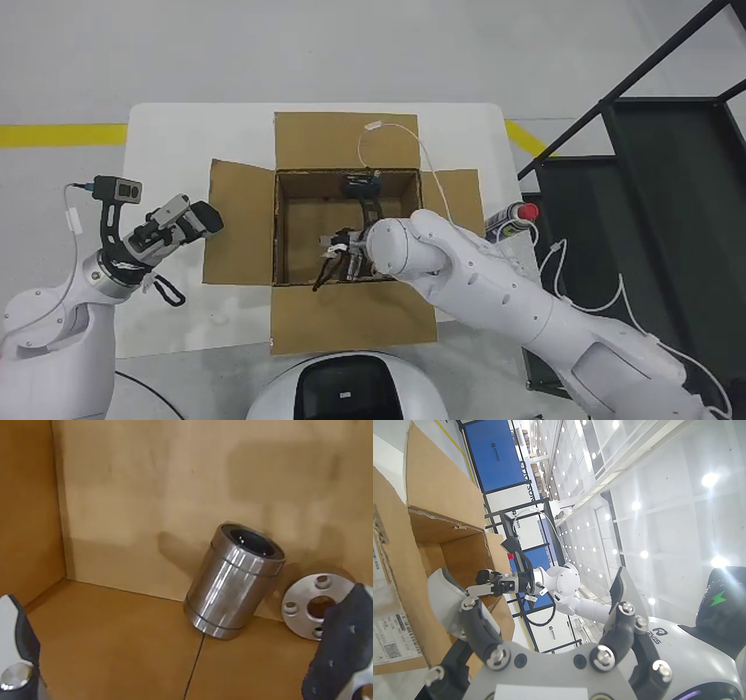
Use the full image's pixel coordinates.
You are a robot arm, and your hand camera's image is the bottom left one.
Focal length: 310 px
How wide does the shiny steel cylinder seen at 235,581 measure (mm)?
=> 48mm.
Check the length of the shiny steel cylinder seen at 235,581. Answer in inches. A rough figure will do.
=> 3in.
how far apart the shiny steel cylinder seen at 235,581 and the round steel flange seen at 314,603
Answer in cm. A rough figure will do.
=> 7cm.
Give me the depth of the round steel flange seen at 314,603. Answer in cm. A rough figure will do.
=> 23cm.
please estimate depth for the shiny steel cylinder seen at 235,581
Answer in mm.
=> 206mm.
